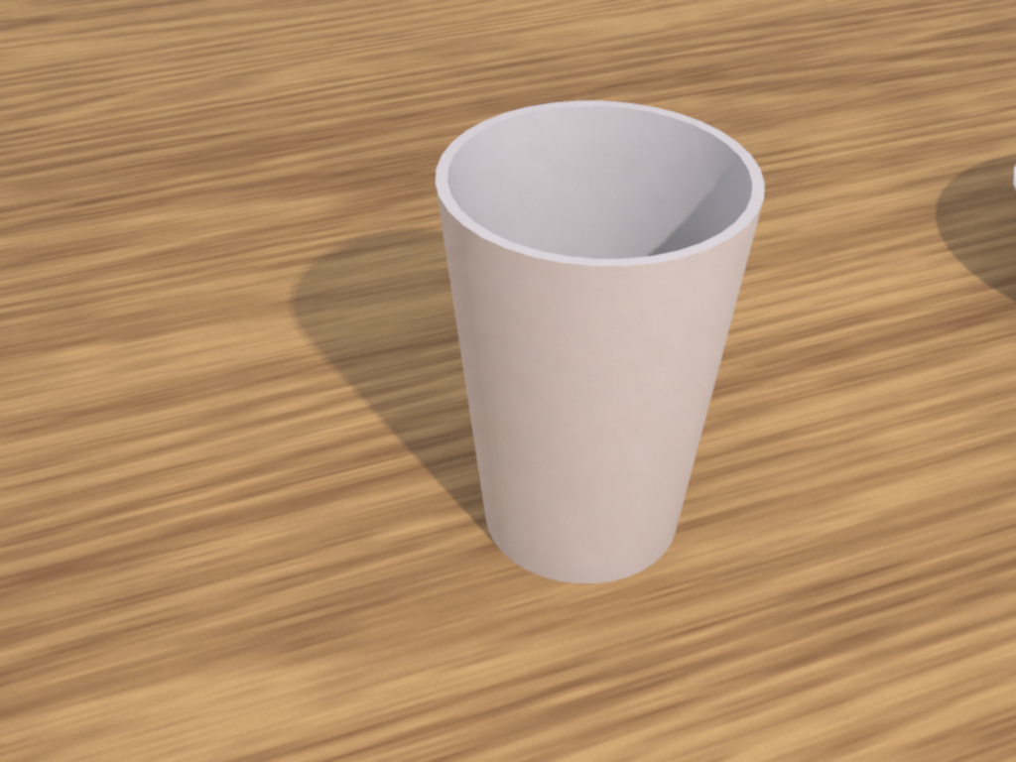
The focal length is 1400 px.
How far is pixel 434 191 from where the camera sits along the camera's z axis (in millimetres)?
566

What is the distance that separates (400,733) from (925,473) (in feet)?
0.61

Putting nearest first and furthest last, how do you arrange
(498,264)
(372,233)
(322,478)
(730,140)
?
1. (498,264)
2. (730,140)
3. (322,478)
4. (372,233)

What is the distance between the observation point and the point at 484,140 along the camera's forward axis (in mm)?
368

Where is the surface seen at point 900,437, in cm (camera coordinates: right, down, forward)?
(12.5, 1.8, 44.8)

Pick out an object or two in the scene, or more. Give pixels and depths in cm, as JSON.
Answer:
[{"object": "cup", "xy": [588, 332], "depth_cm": 33.0}]

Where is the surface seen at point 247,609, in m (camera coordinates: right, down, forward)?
(-0.072, 0.063, 0.387)

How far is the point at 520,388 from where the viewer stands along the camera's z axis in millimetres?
350

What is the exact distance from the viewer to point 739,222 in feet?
1.08

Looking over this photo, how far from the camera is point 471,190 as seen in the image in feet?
1.21

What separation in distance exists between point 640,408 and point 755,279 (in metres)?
0.18

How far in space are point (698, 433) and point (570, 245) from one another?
6.6cm

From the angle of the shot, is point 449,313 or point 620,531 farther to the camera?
point 449,313

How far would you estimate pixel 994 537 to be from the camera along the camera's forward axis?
0.41m

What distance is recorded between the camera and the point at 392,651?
0.38 m

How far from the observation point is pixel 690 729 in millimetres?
356

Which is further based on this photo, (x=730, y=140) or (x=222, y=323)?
(x=222, y=323)

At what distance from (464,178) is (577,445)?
7.5cm
